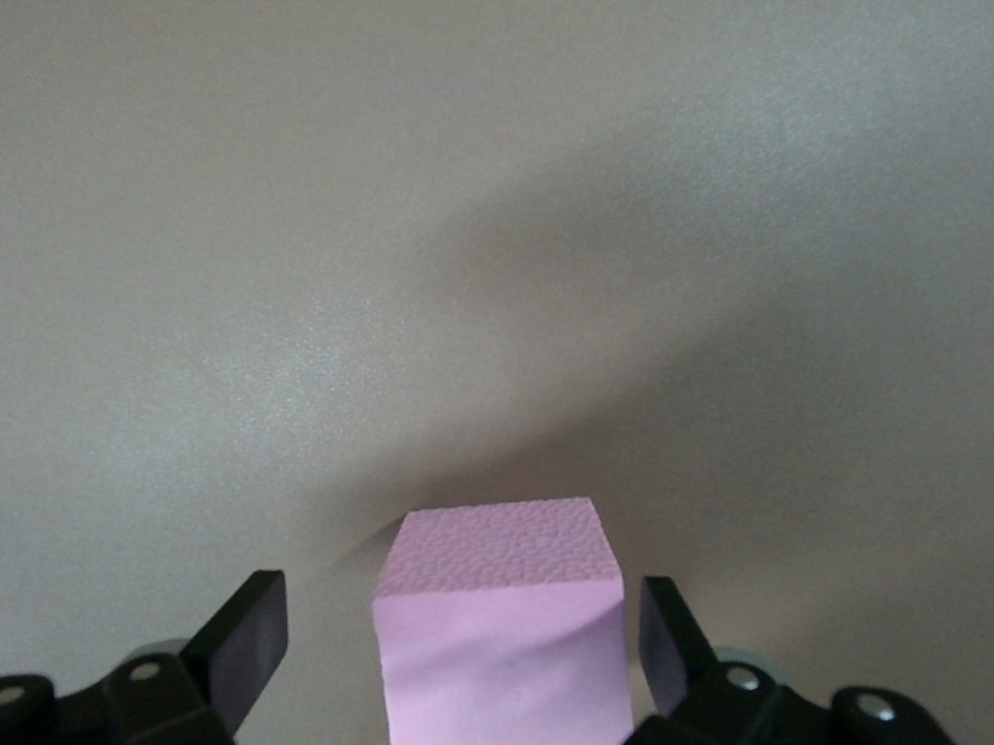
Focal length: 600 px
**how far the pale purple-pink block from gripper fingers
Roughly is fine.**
I estimate 0.03 m.

